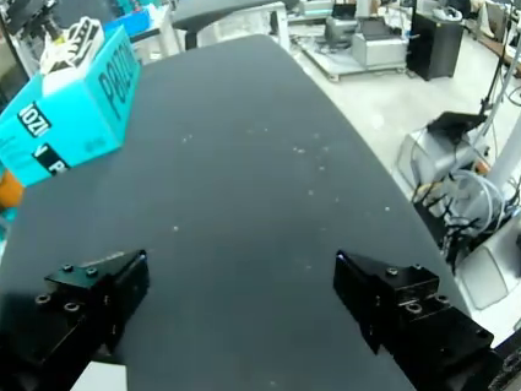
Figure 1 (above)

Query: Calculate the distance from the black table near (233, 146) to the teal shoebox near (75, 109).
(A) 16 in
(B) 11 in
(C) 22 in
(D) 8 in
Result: B
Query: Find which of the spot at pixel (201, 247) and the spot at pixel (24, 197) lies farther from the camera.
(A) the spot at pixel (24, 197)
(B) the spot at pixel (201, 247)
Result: A
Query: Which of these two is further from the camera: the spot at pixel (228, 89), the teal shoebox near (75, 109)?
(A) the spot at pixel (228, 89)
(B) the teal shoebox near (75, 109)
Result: A
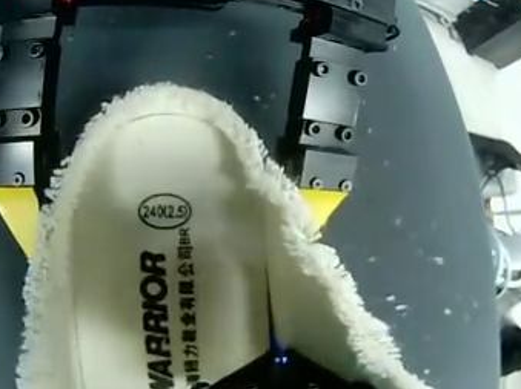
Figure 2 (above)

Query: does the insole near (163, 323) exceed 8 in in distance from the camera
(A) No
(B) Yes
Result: A
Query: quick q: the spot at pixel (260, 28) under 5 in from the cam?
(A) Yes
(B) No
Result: B
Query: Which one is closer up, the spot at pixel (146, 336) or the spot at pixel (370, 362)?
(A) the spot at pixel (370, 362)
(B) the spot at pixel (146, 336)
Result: A
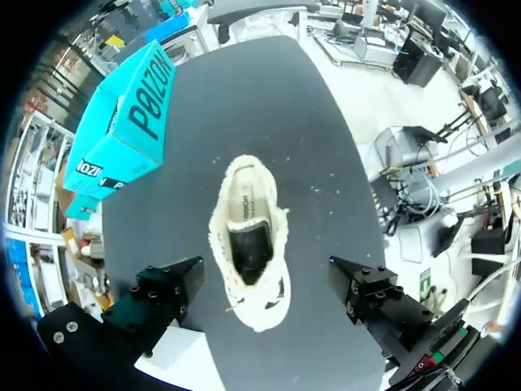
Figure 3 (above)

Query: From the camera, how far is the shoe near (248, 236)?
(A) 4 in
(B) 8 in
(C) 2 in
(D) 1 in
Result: B
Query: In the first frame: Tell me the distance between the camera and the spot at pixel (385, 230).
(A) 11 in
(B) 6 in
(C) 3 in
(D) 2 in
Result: A
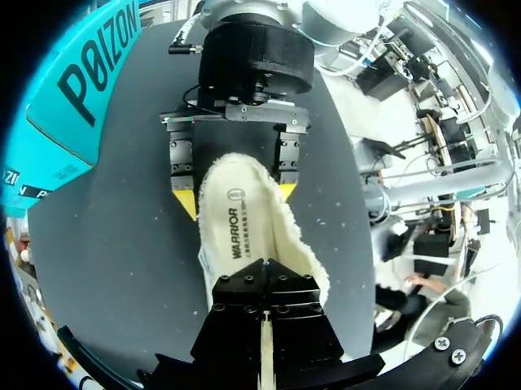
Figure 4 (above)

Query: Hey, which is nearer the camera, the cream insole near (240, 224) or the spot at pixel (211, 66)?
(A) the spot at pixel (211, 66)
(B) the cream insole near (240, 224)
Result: A
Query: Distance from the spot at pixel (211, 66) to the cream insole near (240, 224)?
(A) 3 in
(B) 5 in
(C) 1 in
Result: B
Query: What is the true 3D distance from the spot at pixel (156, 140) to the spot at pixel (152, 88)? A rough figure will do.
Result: 4 in.
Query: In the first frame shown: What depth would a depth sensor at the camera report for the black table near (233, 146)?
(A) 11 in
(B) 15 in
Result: B
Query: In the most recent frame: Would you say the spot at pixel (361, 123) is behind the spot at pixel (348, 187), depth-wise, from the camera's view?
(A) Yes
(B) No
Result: A
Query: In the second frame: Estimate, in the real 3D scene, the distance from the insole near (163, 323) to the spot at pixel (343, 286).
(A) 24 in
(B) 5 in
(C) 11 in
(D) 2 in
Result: D
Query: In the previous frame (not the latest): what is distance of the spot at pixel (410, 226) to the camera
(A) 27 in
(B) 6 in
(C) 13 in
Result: A
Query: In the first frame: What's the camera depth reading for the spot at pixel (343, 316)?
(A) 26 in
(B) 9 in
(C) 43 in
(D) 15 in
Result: B
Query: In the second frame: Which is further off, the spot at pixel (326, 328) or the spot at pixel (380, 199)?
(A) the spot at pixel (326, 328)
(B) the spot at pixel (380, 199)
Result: B
